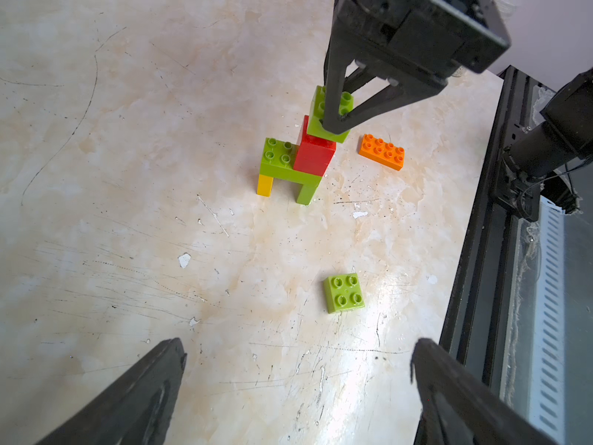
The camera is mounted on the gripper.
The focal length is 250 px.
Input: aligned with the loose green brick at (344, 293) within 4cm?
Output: No
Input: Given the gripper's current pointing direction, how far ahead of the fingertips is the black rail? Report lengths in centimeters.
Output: Looking down the gripper's axis, the fingertips are behind the black rail by 18.2cm.
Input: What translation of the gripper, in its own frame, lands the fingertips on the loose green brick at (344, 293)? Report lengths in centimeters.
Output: Measured from the fingertips in gripper coordinates, the loose green brick at (344, 293) lies 5.0cm right, 8.6cm down and 12.1cm forward.
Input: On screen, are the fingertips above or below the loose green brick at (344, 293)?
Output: In the image, the fingertips are below the loose green brick at (344, 293).
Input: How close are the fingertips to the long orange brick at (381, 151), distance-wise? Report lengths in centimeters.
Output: Measured at the fingertips, my distance to the long orange brick at (381, 151) is 30.8cm.
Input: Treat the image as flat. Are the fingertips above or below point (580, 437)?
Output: In the image, the fingertips are above point (580, 437).
